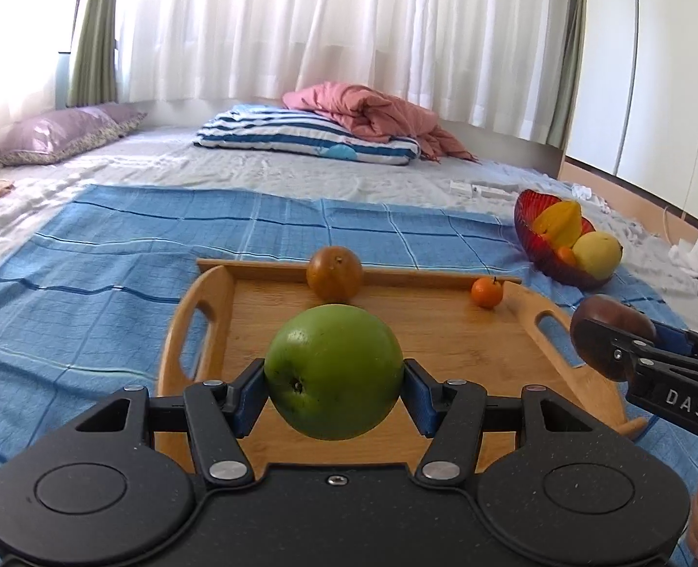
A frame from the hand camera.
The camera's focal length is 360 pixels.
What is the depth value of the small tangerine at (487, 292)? About 376 mm.
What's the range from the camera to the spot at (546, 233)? About 529 mm.
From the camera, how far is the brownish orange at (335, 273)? About 327 mm.
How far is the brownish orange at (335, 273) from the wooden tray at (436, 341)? About 111 mm.
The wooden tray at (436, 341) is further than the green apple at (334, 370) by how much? About 204 mm.
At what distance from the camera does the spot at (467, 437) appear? About 73 mm.
